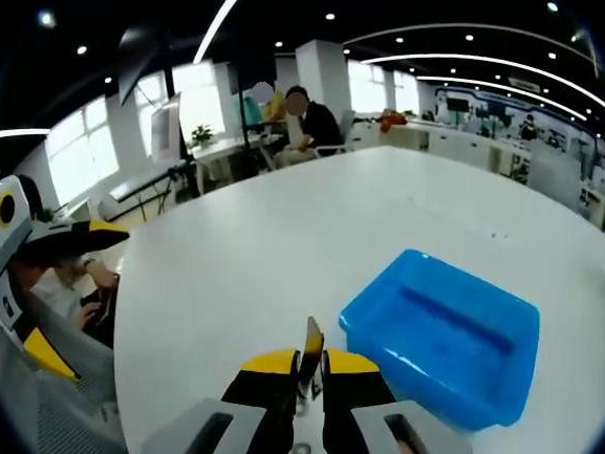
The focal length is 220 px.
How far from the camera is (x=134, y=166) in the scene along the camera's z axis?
10.160ft

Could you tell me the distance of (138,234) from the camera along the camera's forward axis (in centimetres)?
48.1

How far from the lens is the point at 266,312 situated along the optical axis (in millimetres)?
230

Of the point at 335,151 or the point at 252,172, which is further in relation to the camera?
the point at 252,172

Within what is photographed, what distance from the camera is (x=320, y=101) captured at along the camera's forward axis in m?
3.56

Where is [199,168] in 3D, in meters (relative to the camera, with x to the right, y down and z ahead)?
(-0.930, -0.543, 1.811)

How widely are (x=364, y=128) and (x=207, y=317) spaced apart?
3303 mm

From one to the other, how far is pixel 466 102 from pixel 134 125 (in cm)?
673.0

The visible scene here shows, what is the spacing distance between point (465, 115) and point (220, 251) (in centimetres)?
570.0

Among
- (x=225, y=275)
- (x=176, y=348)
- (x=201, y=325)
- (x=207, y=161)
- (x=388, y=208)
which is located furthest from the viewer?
(x=207, y=161)

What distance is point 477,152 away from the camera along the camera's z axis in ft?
5.66

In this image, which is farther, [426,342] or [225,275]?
[225,275]

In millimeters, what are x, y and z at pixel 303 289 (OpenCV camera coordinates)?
(1, 75, 257)

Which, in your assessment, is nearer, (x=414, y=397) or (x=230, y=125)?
(x=414, y=397)

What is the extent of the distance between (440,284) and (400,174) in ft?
1.60

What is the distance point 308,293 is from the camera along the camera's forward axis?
0.822 feet

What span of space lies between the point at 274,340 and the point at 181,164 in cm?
62.9

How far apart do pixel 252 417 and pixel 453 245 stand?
35.1cm

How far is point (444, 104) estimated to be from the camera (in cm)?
397.5

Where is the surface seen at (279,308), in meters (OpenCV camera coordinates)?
(-0.026, 0.091, 0.235)

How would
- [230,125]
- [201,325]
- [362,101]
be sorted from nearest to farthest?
[201,325] < [230,125] < [362,101]

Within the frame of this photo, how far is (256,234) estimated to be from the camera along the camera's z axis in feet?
1.27

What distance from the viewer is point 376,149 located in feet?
3.16
